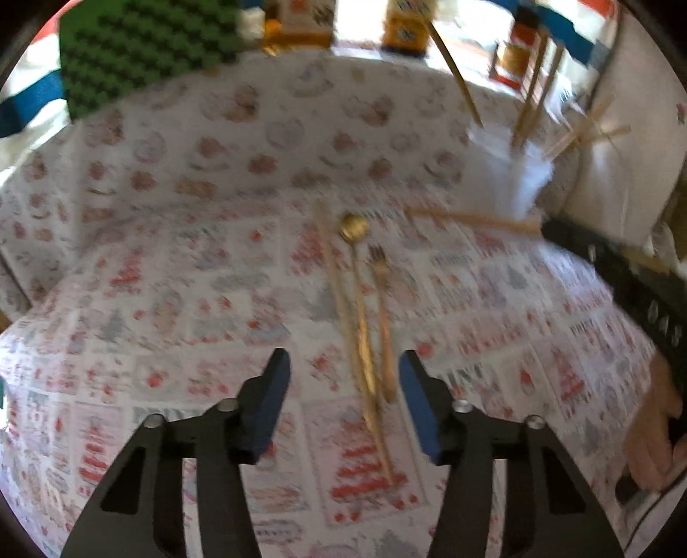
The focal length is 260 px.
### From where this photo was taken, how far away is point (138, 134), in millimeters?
approx. 157 millimeters

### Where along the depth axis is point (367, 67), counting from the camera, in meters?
approx. 0.181 meters

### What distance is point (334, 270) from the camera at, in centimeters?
approx. 19.7 centimeters

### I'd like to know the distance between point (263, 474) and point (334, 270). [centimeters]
approx. 14.6 centimeters

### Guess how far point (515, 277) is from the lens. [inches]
approx. 8.3 inches

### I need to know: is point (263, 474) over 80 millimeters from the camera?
yes

